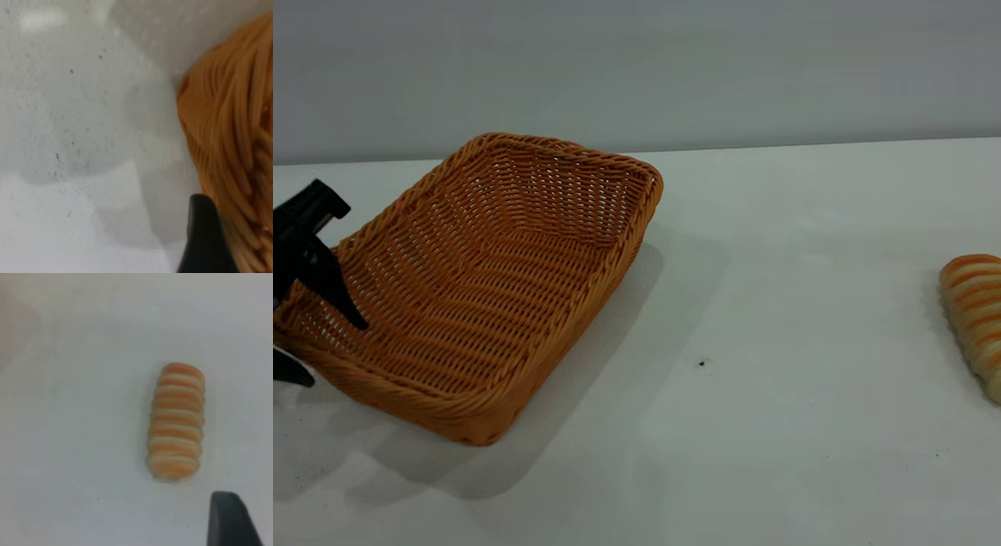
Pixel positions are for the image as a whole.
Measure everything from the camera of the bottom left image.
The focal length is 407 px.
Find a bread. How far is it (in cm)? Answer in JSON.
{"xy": [178, 420], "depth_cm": 46.2}
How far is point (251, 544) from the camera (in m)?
0.094
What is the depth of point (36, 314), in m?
0.561
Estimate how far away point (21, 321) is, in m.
0.556
